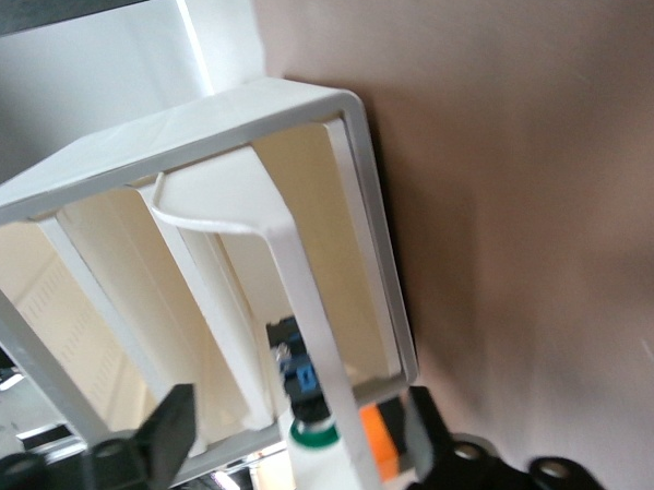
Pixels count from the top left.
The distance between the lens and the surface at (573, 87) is 0.126 metres.
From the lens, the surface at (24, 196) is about 0.263 metres away.
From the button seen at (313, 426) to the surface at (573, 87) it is 0.219 metres.
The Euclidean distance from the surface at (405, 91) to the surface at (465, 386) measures 0.201 metres.
